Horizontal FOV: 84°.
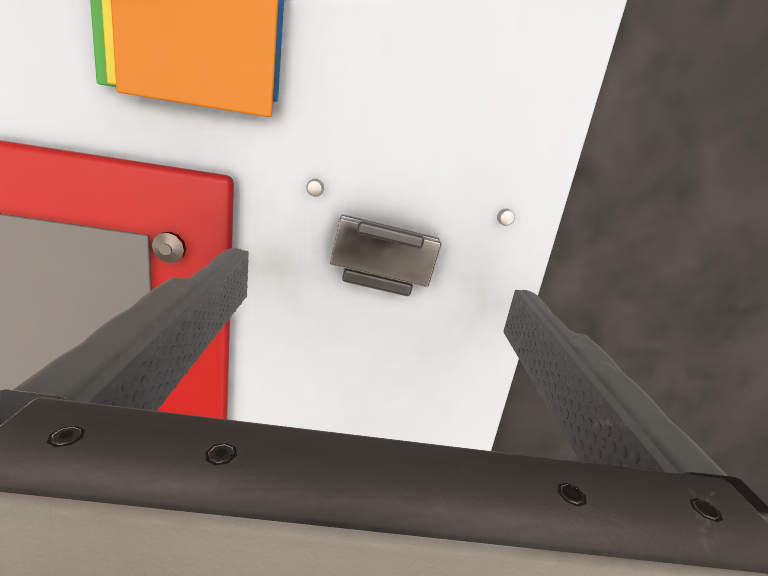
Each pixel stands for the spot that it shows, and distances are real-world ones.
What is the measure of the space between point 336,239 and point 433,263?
0.169ft

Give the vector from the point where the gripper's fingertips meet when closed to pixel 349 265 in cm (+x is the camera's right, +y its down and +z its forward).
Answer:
(-1.6, -1.4, 1.2)

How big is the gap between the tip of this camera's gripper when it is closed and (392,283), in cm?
1.8

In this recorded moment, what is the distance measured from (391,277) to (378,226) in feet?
0.096

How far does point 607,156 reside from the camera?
21.9cm

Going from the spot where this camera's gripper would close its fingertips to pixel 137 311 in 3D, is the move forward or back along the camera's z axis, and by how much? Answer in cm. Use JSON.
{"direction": "back", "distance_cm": 7.9}

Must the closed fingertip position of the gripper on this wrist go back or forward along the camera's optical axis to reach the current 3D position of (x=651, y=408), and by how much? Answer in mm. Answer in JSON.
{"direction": "back", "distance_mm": 86}

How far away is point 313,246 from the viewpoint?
0.228 metres

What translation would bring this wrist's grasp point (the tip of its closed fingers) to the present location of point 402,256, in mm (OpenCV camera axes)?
(11, -19, 10)

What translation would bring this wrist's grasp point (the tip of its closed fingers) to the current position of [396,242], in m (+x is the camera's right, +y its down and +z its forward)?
(0.008, -0.025, 0.003)

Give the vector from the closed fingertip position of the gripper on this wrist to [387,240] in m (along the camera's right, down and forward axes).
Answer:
(0.003, -0.026, 0.003)

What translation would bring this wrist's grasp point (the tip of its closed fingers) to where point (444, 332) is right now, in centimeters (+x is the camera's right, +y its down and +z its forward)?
(3.7, 2.4, 3.8)

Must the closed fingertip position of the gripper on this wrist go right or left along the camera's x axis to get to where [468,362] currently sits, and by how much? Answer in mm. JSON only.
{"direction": "right", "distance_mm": 52}

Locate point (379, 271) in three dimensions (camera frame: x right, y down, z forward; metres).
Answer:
(-0.002, -0.009, 0.221)

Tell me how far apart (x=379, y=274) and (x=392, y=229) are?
2.6 centimetres

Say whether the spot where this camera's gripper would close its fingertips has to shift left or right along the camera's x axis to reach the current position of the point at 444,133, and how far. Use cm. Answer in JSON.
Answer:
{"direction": "right", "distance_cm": 3.1}

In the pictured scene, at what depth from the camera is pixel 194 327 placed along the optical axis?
144 millimetres

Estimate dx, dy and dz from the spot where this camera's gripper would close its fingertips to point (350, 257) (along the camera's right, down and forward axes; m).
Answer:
(-0.016, -0.018, 0.010)

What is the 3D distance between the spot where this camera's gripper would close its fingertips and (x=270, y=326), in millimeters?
76

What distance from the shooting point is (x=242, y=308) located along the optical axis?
0.240 metres
